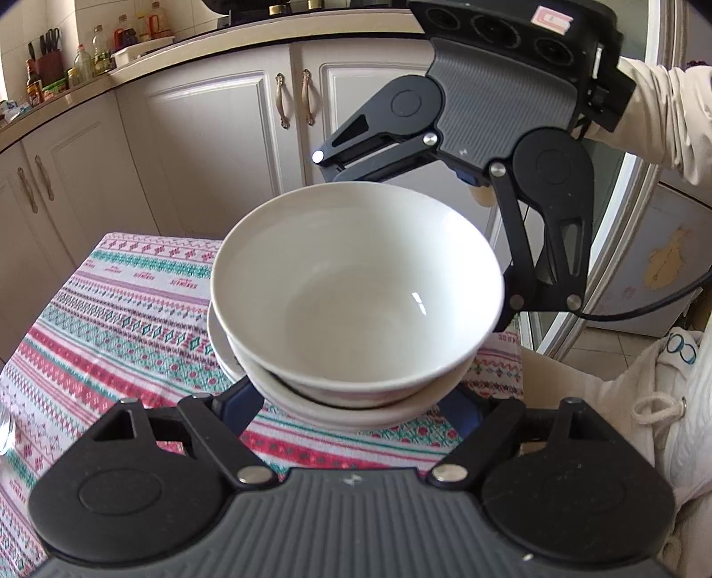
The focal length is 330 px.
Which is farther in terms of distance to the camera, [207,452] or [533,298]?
[533,298]

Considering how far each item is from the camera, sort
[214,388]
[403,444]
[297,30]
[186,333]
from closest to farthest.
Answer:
[403,444] < [214,388] < [186,333] < [297,30]

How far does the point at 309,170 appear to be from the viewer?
80.0 centimetres

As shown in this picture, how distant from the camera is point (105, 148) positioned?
2.408 feet

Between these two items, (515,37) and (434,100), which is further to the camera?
(434,100)

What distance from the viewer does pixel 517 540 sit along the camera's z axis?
37 millimetres

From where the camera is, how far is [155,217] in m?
1.043

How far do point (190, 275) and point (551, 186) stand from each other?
0.358 m

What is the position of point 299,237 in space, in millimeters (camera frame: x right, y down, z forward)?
(-25, -30, 156)

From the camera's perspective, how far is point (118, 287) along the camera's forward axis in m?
0.340

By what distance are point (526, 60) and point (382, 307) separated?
143 mm

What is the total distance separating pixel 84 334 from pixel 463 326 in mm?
389

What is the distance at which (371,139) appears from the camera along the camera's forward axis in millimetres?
166

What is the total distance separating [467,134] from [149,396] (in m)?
0.301

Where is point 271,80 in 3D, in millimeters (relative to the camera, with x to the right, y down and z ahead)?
(-186, -506, 627)

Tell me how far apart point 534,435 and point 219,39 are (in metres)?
0.846

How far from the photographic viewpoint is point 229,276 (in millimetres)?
119

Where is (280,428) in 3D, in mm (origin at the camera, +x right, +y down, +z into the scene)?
(-53, 95, 227)

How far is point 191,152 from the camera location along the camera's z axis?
0.819m

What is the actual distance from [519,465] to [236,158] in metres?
0.931

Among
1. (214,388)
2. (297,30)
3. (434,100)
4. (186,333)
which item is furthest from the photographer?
(297,30)

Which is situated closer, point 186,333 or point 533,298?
point 533,298

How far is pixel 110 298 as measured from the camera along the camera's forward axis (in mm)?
328
